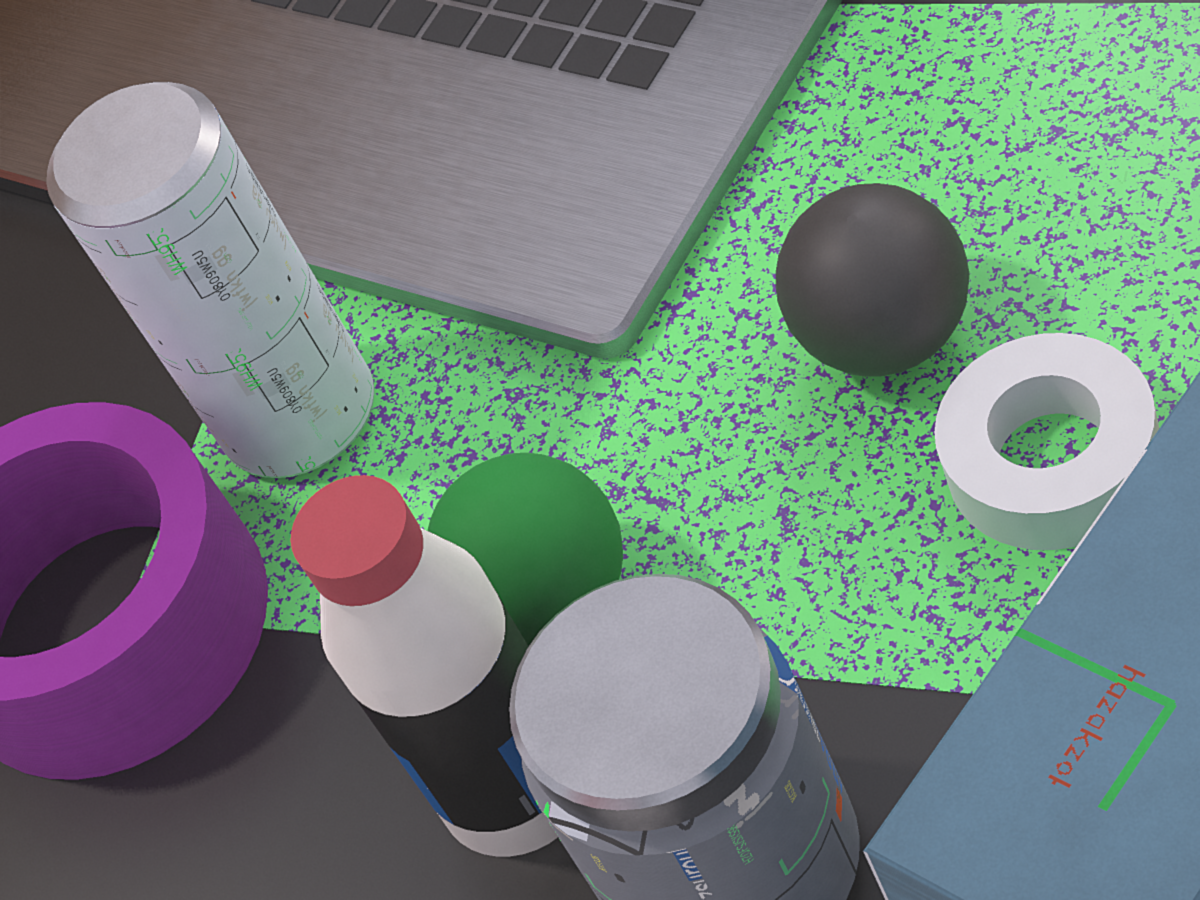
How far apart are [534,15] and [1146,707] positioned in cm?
49.2

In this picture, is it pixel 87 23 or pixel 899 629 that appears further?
pixel 87 23

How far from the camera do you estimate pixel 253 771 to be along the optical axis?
795 millimetres

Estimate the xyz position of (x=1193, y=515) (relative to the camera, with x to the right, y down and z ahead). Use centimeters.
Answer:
(11.2, 1.2, 51.2)

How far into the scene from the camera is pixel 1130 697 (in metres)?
0.494

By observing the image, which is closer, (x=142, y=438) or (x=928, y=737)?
(x=928, y=737)

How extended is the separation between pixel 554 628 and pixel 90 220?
189 millimetres

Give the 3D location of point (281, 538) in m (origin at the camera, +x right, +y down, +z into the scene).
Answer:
(-0.099, 0.027, 0.842)

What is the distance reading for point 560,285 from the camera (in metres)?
0.853

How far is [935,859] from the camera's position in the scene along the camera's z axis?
1.595 ft

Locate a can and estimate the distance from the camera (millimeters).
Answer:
[211,277], 776 millimeters

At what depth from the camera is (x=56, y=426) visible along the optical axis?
2.722 ft

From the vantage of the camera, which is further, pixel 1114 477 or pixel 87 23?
pixel 87 23

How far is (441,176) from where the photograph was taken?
0.895 m

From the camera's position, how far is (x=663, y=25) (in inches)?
35.61

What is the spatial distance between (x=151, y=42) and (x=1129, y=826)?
59.7 cm

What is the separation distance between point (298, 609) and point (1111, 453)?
0.817 feet

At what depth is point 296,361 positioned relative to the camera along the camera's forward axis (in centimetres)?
81.5
